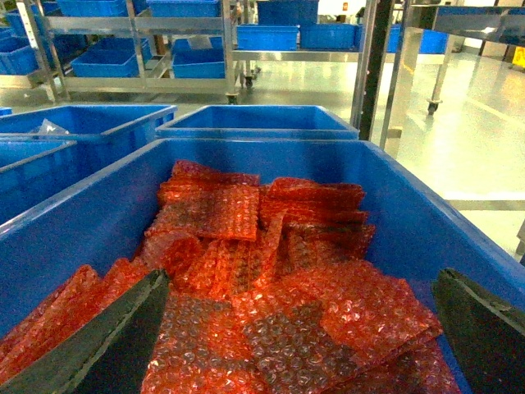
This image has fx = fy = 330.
> How far away is the red bubble-wrap bags located at 270,270 from the hand's fingertips? (Unit: millimetres)
224 millimeters.
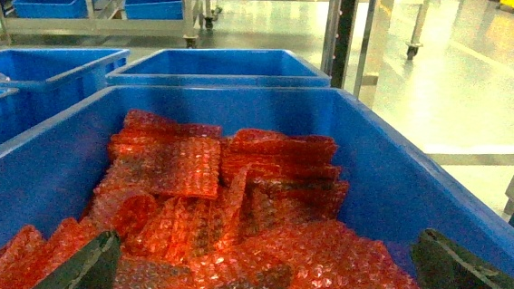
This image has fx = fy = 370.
> How far away is the red bags located at 206,232 from the hand's fingertips? (Unit: millimetres)
240 millimeters.
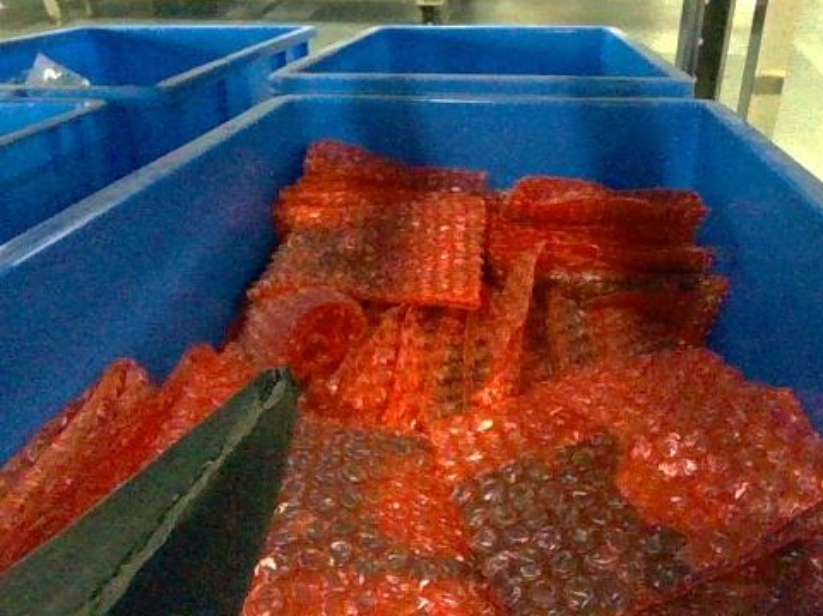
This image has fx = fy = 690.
> How far away is the red bags located at 461,372 from the hand's fingertips? (Unit: millimetres)
244 millimeters.
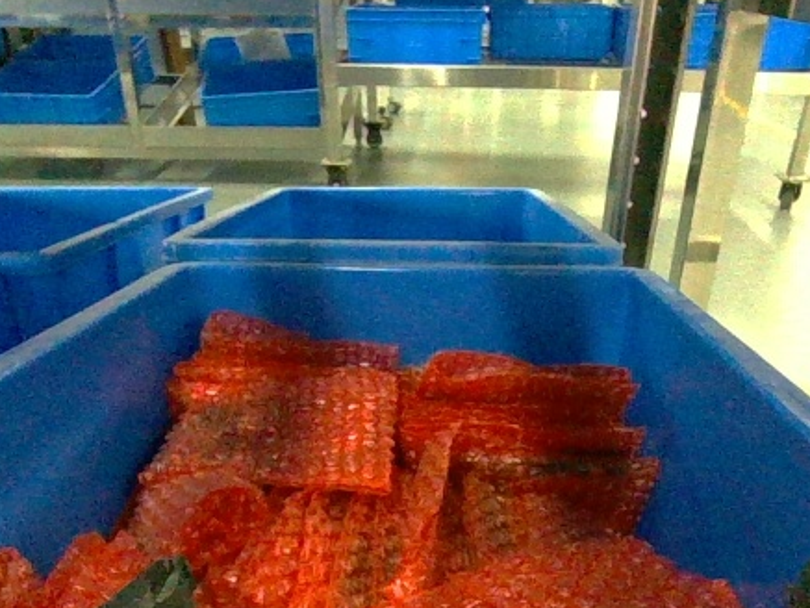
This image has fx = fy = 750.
> How far away is the red bags located at 423,564 from the hand's fingertips? (Unit: millimetres)
219 millimeters.
